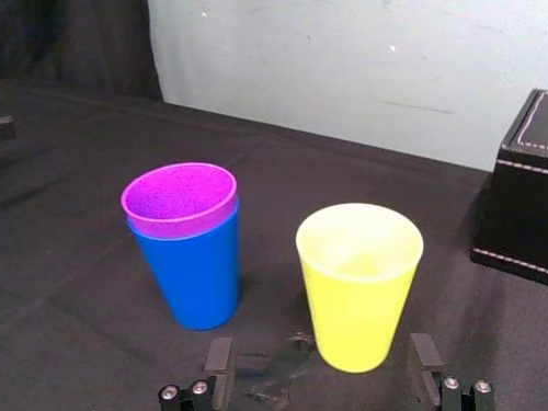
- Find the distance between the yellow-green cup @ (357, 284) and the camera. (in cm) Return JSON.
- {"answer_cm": 19.4}
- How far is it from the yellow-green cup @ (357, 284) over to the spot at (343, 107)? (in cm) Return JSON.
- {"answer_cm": 63.4}
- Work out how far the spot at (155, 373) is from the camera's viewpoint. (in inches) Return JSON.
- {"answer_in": 10.0}
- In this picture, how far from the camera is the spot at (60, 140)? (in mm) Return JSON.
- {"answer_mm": 555}
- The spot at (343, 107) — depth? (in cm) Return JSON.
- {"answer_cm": 78.4}
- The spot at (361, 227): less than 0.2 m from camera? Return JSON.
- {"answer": false}
